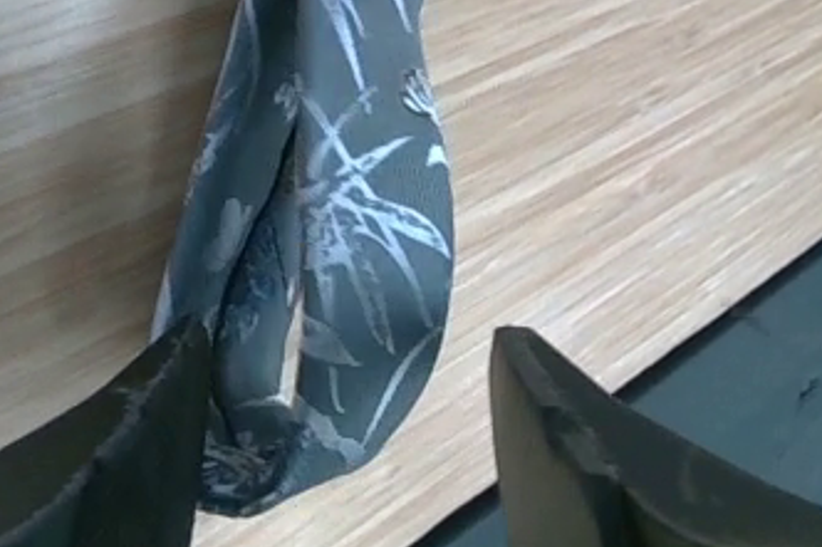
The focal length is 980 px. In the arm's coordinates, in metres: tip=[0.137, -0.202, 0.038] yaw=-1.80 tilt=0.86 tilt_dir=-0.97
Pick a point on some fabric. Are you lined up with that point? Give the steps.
Fabric: pixel (320, 176)
Where the gripper would land if lowered straight down: (354, 332)
Error right in the image: about -0.011 m
Error up in the image: about 0.027 m
Image right, in the arm's axes = (cos(yaw), sin(yaw)) = (cos(-1.80), sin(-1.80)) = (-0.227, -0.974)
Image up, in the arm's axes = (-sin(yaw), cos(yaw)) = (0.974, -0.227)
Move = error right * image right + error up * image up = -0.011 * (-0.227, -0.974) + 0.027 * (0.974, -0.227) = (0.029, 0.005) m
New position = tip + move = (0.137, -0.202) + (0.029, 0.005) = (0.166, -0.197) m
Length of the move = sqrt(0.029^2 + 0.005^2) = 0.029 m
Lined up (within 0.02 m)? 0.029 >= 0.02, so no
